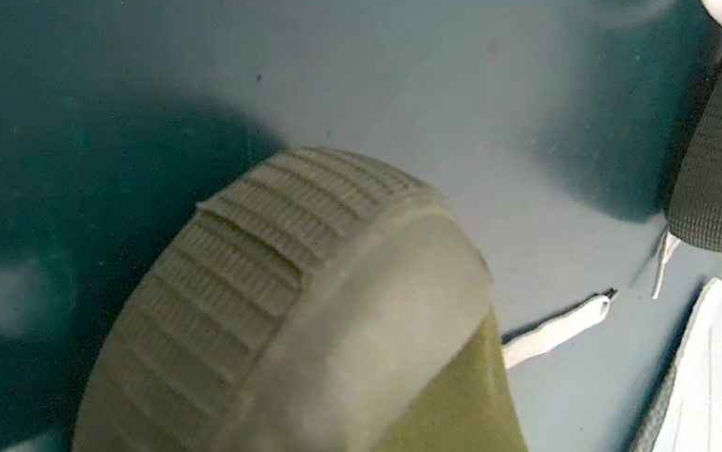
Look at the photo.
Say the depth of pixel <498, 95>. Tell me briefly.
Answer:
I'd estimate 18.7 centimetres.
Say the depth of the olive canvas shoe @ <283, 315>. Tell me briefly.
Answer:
I'd estimate 8.3 centimetres.
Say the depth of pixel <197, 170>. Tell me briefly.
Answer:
I'd estimate 10.5 centimetres.
